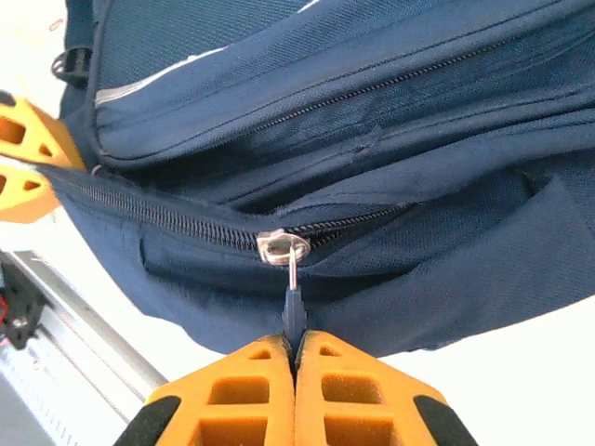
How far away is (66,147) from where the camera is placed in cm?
17.1

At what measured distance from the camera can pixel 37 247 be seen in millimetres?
408

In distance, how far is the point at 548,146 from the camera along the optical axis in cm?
11.3

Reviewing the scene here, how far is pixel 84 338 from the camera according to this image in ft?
1.198

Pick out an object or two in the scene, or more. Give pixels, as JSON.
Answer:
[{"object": "blue student bag", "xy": [390, 103]}]

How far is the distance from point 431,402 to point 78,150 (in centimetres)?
19.4

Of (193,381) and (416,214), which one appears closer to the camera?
(193,381)

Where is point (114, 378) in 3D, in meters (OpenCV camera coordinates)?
(-0.169, 0.148, 0.340)

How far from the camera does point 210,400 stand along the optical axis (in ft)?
0.208

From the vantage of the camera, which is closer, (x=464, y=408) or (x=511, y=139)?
(x=511, y=139)

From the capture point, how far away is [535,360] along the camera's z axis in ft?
0.626

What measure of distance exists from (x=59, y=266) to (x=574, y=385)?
44.4 cm

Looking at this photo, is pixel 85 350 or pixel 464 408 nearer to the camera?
pixel 464 408

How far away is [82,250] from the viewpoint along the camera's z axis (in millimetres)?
370

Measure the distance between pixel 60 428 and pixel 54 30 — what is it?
43.0cm

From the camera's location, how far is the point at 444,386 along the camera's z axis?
0.211 metres

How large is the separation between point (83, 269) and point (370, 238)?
0.346 m

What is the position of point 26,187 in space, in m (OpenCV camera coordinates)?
(-0.118, -0.015, 0.160)
